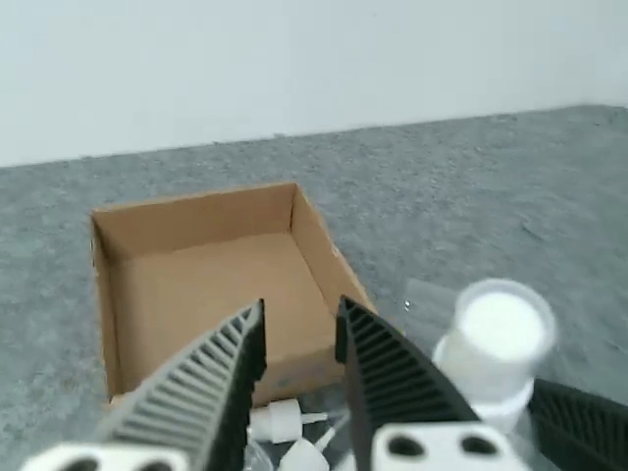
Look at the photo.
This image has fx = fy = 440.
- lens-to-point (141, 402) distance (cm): 8.7
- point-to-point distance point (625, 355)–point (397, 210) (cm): 23.4
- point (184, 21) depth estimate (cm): 42.4
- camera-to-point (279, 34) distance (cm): 45.7
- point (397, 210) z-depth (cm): 46.4
